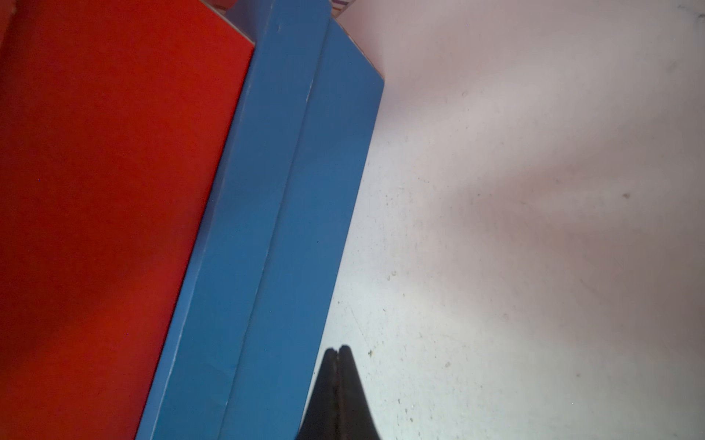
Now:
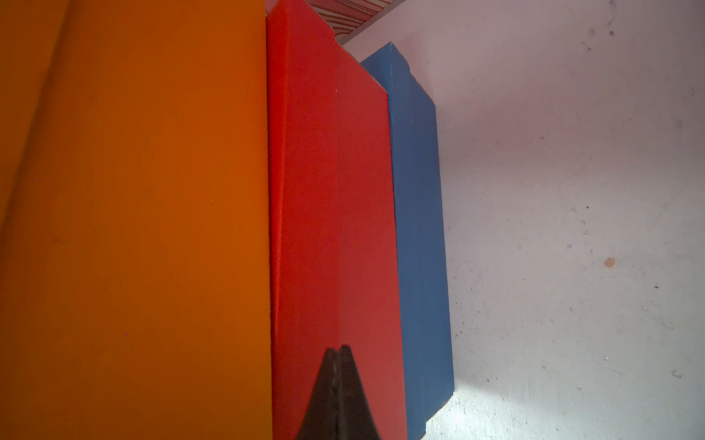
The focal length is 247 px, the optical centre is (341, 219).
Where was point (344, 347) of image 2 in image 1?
moved
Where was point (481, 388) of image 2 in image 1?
out of view
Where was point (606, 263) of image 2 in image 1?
out of view
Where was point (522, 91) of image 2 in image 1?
[564, 100]
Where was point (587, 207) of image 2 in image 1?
out of view
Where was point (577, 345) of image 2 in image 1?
out of view
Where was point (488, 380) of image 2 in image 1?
out of view
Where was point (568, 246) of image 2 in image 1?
out of view
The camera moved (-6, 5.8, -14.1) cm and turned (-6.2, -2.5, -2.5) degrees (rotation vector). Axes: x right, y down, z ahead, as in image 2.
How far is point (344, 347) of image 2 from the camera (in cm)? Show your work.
Match in image 1: it moved, so can't triangulate
Estimated depth ≈ 9.1 cm
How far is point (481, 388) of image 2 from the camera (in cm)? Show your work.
Match in image 1: out of view, so can't triangulate
Estimated depth ≈ 24.8 cm
